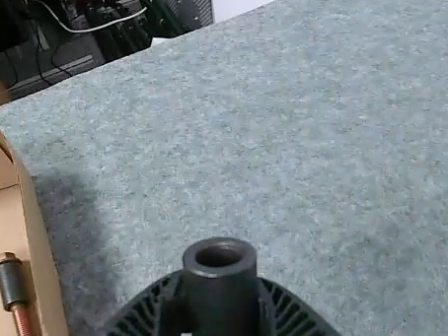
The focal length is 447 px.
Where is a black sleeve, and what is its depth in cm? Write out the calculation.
Pixel: (221, 333)
Edge pixels: (189, 312), (259, 307)
Size in the image = sqrt((259 - 189)**2 + (312 - 307)**2) = 70 px
True size ~ 2.0 cm
Distance = focal length * true size / size in the image = 447 * 2.0 / 70 = 12.8 cm
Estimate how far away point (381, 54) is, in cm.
43.5
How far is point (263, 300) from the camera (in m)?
0.126
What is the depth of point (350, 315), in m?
0.316
